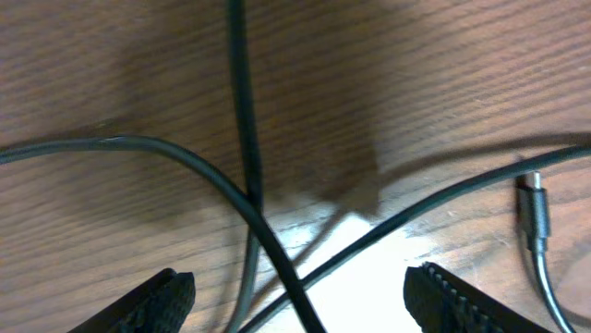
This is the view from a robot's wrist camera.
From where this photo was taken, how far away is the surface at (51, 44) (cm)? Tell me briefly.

The surface at (51, 44) is at a depth of 9.8 centimeters.

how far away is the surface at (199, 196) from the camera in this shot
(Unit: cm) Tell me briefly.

The surface at (199, 196) sits 11.4 centimeters from the camera.

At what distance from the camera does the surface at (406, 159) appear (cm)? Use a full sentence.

The camera's distance to the surface at (406, 159) comes out to 11.3 centimeters.

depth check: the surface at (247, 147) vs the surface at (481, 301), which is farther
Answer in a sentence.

Of the two, the surface at (247, 147) and the surface at (481, 301), the farther is the surface at (247, 147).

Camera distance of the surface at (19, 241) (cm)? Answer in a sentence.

From the lens, the surface at (19, 241) is about 11.6 centimeters away.

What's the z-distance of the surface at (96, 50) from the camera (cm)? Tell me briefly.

The surface at (96, 50) is at a depth of 9.9 centimeters.

